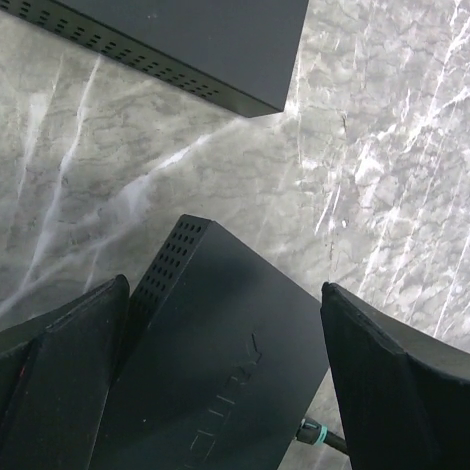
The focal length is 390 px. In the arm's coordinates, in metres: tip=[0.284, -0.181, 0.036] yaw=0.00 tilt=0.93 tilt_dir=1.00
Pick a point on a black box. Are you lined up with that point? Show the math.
Black box: pixel (223, 50)
Spot straight below the gripper: (223, 289)
Error right in the picture ~ -0.002 m
Error up in the picture ~ 0.085 m
Picture right, in the arm's axes = (cos(yaw), sin(yaw)) = (cos(0.00), sin(0.00)) = (1.000, 0.000)
Picture up, in the arm's axes = (-sin(yaw), cos(yaw)) = (0.000, 1.000)
Move = error right * picture right + error up * picture up = -0.002 * (1.000, 0.000) + 0.085 * (0.000, 1.000) = (-0.002, 0.085) m
New position = tip + move = (0.284, -0.181) + (-0.002, 0.085) = (0.282, -0.096) m
Length of the move = sqrt((-0.002)**2 + 0.085**2) = 0.085 m
Lined up (within 0.02 m)? 0.085 >= 0.02, so no
